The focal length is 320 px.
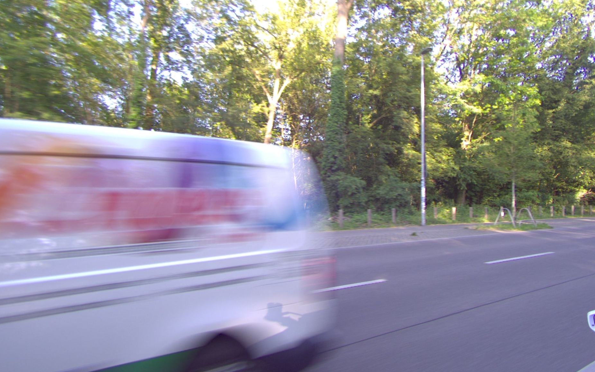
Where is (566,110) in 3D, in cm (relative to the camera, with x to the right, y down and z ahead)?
(2047, -553, 2430)

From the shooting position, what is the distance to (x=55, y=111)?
13.5m

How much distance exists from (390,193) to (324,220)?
77 centimetres

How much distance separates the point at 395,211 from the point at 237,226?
54.3 inches

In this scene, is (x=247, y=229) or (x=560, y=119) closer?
(x=247, y=229)

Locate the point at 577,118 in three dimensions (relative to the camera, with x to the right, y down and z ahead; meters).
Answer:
(23.10, -5.40, 26.38)

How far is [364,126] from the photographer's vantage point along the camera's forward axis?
22.8 metres

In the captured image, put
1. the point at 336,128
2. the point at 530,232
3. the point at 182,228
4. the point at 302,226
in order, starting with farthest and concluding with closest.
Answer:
1. the point at 336,128
2. the point at 530,232
3. the point at 302,226
4. the point at 182,228

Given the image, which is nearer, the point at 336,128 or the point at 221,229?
the point at 221,229

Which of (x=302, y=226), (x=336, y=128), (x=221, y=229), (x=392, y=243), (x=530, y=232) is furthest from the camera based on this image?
(x=336, y=128)

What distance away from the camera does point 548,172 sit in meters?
27.6

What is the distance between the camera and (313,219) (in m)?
2.19

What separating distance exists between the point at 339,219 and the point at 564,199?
33043 millimetres

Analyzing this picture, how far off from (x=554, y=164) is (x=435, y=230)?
24497mm

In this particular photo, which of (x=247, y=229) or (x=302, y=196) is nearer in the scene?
(x=247, y=229)

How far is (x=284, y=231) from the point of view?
6.64 ft

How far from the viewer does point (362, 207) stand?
2.44 m

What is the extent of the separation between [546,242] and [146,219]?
12.2 metres

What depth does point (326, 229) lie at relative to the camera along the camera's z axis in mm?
2212

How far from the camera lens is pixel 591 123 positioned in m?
25.8

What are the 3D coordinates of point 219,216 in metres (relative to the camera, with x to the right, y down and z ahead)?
(-0.45, 0.17, 1.83)

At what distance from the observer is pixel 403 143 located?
20.7m

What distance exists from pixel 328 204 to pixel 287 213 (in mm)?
352
